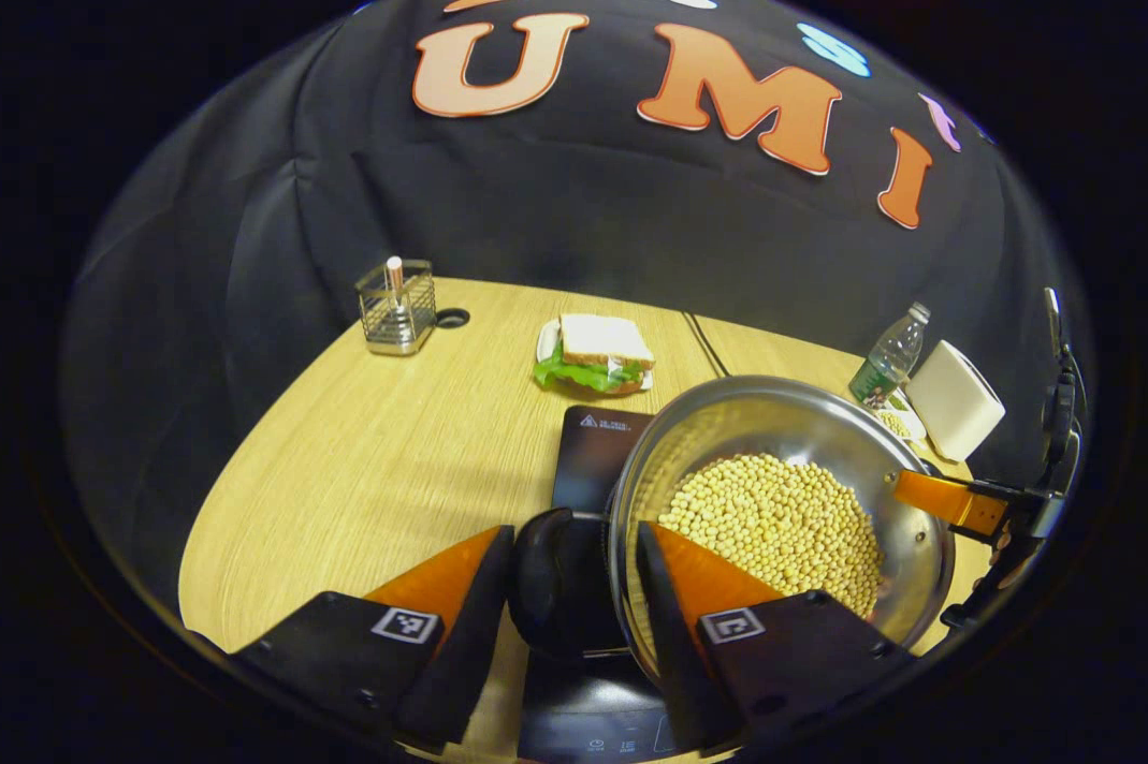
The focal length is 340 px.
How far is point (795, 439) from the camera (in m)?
0.23
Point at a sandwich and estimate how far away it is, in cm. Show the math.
Location: (605, 360)
Opposite edges: (554, 348), (654, 360)
Apparent span = sqrt((654 - 554)**2 + (360 - 348)**2) = 101 px
Real span ~ 11.6 cm
Distance from the camera = focal length * real span / apparent span = 340 * 11.6 / 101 = 39.0 cm
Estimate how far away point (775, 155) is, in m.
0.37
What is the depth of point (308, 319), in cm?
58.6
